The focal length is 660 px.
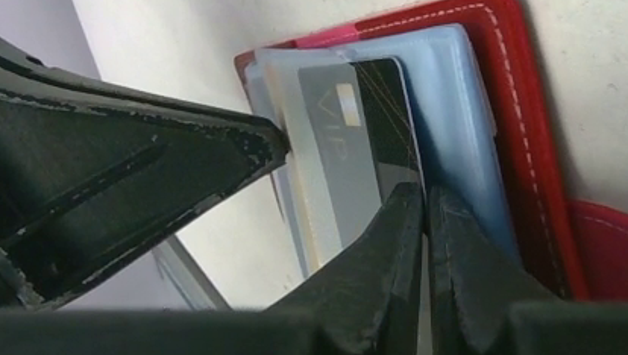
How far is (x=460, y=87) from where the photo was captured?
12.3 cm

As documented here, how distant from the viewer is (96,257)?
0.707ft

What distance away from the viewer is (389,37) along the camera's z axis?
14.2 cm

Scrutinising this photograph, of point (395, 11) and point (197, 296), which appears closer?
point (395, 11)

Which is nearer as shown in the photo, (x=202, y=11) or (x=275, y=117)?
(x=275, y=117)

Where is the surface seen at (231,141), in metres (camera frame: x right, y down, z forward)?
(-0.025, -0.011, 0.213)

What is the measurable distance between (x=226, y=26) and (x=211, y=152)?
2.60 inches

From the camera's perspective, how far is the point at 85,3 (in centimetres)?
53.5

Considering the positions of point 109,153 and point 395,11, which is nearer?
point 395,11

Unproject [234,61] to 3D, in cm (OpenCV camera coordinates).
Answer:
(-2.9, -4.4, 25.4)

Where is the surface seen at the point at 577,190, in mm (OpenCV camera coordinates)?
(48, 3, 116)

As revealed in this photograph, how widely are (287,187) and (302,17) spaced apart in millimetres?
73

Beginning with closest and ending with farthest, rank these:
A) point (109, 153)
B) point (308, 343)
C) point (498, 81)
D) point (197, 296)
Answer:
point (308, 343) → point (498, 81) → point (109, 153) → point (197, 296)

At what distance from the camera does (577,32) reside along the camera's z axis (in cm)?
10.0

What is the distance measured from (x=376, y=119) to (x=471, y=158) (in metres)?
0.033

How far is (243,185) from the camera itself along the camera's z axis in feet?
0.719

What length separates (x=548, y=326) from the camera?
0.032m

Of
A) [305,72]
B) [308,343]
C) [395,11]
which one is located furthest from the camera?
[305,72]

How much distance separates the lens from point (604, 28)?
94 mm

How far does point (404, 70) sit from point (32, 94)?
0.112m

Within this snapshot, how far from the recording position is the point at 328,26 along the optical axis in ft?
0.589

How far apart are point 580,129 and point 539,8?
0.073 feet

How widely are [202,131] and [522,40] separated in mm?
123
